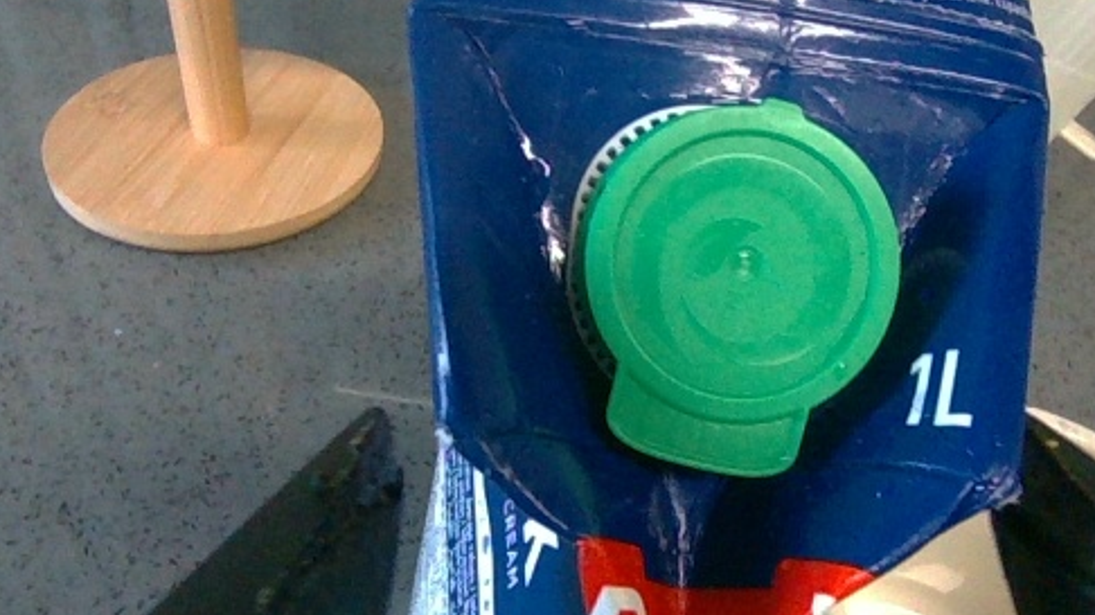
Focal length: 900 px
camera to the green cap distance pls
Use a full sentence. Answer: The green cap sits 7.8 cm from the camera.
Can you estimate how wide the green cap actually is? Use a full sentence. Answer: The true width of the green cap is 2.7 cm.
